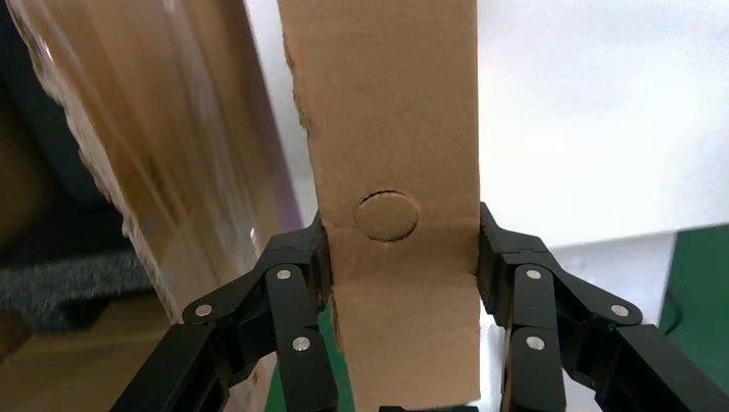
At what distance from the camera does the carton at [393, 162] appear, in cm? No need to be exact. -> 14 centimeters
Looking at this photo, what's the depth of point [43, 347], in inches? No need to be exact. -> 18 inches
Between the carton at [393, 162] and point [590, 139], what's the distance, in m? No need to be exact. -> 0.34 meters
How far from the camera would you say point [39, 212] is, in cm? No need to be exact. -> 48 centimeters
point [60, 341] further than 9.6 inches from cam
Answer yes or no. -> yes
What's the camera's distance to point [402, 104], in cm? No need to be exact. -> 14 centimeters
